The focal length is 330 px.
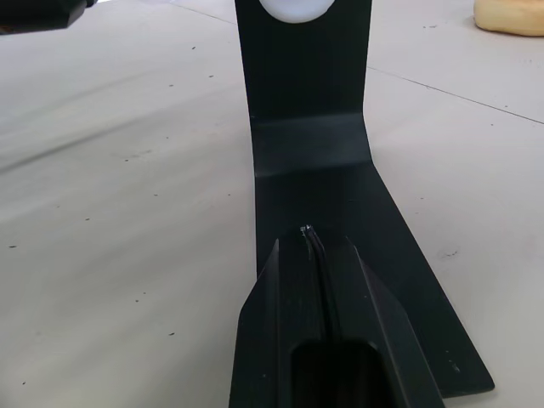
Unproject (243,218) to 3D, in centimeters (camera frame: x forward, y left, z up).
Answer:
(12.7, 1.1, -0.6)

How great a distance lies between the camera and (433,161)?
144 mm

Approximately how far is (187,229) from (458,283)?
9.2 cm

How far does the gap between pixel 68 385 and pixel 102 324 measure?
0.017m

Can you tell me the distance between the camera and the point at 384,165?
5.65 inches

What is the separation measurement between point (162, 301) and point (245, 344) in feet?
0.167

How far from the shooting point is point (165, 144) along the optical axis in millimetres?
173

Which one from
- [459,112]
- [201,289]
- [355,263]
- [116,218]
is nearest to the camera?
[355,263]

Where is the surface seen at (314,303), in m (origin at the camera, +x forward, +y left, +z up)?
(0.063, -0.008, -0.019)

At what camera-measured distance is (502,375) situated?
7.9cm

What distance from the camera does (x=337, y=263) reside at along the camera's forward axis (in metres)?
0.073

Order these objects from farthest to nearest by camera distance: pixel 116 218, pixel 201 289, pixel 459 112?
pixel 459 112 > pixel 116 218 > pixel 201 289

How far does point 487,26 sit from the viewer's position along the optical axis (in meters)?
0.267

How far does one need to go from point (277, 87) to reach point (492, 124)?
0.112 m

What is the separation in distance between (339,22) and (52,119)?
18.5 cm

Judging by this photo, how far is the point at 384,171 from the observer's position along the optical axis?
14.0 centimetres

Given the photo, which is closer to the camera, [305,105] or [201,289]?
[201,289]

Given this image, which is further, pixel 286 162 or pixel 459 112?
pixel 459 112

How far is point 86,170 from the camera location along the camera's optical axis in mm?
161

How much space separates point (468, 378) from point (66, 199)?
0.158 metres

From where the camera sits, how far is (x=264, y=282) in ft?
0.251

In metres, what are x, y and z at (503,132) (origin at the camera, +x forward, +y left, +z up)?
(0.158, -0.111, 0.033)
